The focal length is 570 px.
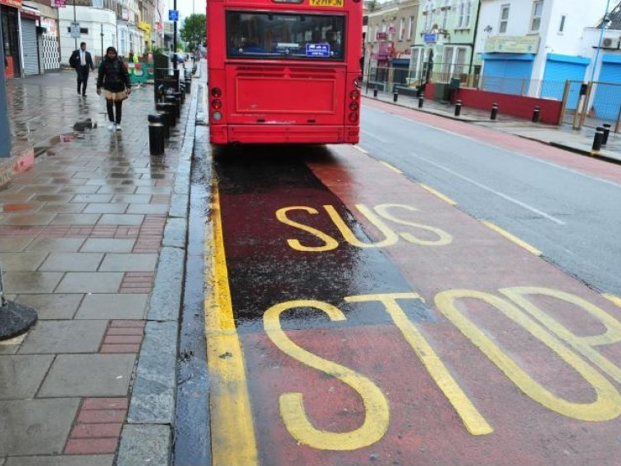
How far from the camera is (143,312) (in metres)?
4.24

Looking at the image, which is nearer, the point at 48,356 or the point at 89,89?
the point at 48,356

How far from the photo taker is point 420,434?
10.5 feet

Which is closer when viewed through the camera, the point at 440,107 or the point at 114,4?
the point at 440,107

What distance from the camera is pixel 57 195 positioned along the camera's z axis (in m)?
7.43

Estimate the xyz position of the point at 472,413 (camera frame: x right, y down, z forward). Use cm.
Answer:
(97, 108, 340)

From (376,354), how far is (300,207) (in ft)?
13.7

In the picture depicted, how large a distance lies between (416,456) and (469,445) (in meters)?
0.33

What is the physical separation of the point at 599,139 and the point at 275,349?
16121 millimetres

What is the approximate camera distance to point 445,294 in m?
5.14

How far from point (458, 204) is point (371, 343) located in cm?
500

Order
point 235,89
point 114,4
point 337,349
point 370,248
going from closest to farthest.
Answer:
point 337,349 < point 370,248 < point 235,89 < point 114,4

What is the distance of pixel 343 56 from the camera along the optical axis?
10680 mm

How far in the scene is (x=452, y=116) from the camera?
2654 cm

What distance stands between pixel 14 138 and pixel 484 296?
10.3 meters

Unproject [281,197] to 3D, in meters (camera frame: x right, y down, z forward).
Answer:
(-0.44, -0.54, 8.64)

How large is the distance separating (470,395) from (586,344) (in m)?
1.30

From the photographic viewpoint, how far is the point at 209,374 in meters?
3.74

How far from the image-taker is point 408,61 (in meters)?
47.8

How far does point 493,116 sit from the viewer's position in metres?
25.7

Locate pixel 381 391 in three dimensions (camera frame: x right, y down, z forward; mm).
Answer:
(445, 1002, 3586)

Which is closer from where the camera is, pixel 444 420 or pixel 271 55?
pixel 444 420

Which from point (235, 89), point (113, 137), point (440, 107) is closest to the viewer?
point (235, 89)
